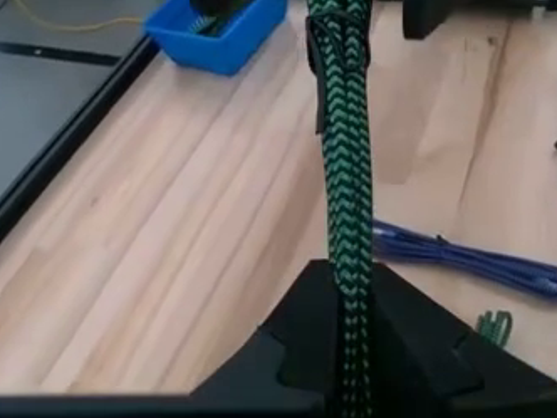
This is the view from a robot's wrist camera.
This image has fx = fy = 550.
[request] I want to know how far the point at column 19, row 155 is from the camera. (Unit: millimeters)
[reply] It's roughly 1987 mm from the lens.
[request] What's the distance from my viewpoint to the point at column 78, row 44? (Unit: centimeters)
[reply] 239.4 cm, roughly.
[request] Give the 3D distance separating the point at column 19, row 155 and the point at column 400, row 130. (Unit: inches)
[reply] Around 71.8 in.
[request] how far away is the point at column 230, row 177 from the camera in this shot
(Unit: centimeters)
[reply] Roughly 50.3 cm from the viewpoint.
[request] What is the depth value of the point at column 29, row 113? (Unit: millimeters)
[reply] Somewhere near 2136 mm.
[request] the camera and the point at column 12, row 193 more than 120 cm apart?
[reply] No
